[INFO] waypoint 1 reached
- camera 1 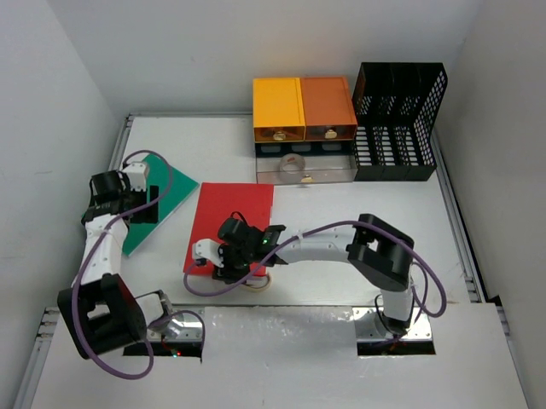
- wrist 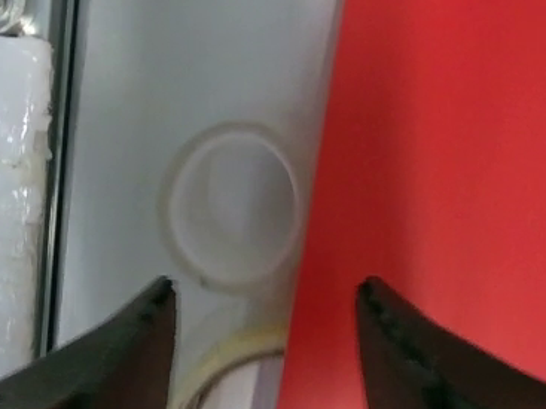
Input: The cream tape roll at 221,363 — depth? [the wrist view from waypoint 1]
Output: Looks like 0.194 m.
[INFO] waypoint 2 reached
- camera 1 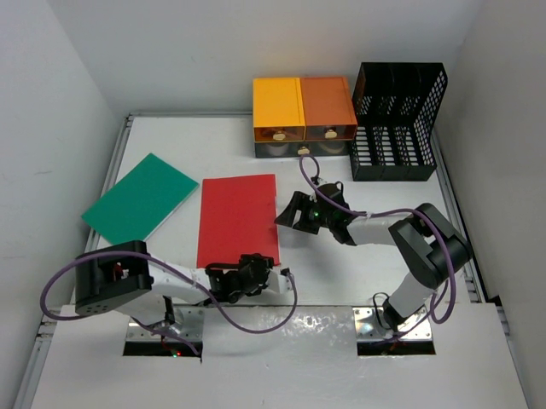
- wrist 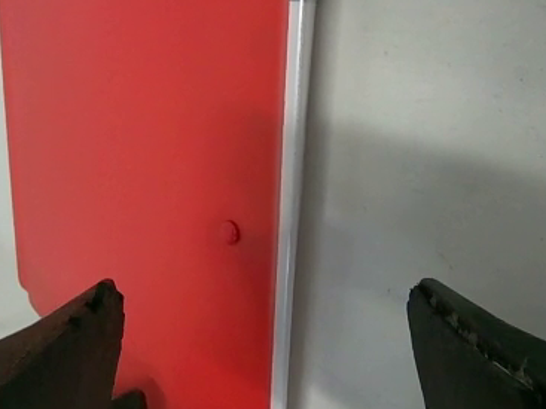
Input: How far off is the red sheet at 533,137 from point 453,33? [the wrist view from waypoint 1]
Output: Roughly 0.041 m in a straight line.
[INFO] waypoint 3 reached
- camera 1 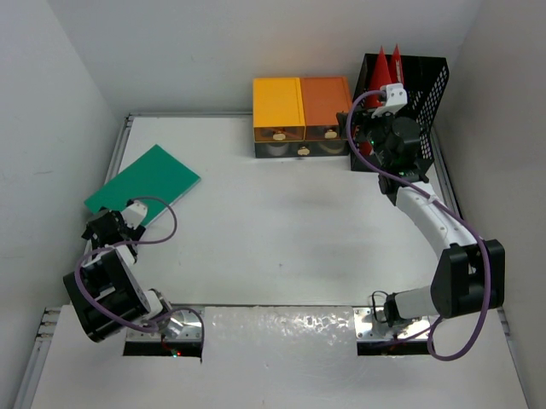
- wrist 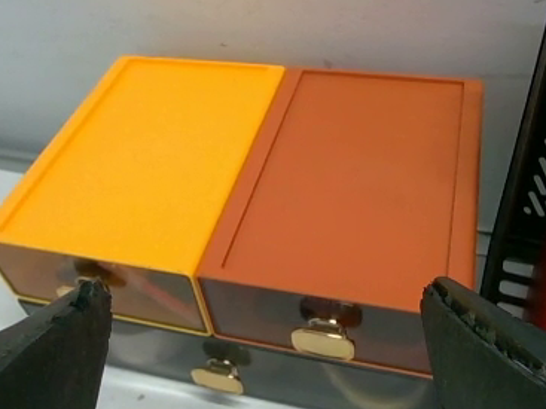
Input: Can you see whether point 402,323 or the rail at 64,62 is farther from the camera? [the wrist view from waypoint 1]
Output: The rail at 64,62 is the more distant one.
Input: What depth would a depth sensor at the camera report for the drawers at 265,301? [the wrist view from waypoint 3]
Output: Estimated at 0.354 m.
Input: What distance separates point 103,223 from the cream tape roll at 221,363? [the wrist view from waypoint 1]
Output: Somewhere around 0.060 m.
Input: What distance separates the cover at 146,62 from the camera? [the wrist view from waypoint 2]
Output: 0.219 m, roughly.
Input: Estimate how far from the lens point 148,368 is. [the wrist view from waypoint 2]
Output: 0.257 m from the camera.
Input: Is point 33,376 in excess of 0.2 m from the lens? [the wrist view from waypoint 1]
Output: no
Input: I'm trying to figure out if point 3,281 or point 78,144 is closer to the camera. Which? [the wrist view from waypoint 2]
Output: Point 78,144.
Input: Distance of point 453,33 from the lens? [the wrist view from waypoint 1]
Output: The camera is 0.181 m from point 453,33.
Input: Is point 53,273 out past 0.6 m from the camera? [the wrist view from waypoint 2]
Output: no
